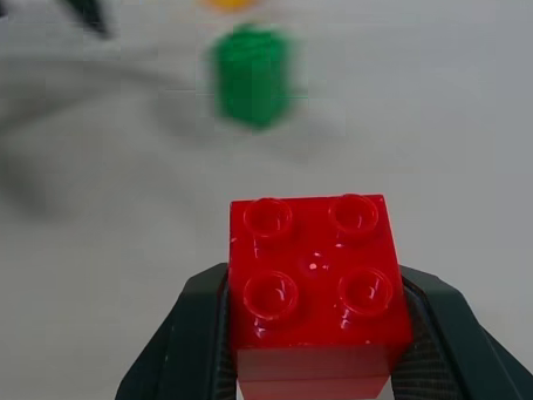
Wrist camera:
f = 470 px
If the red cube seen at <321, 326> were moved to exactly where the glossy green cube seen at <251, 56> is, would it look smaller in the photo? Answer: yes
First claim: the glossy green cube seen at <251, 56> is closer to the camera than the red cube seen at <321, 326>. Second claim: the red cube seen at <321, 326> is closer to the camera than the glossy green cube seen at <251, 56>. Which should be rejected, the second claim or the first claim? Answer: the first claim
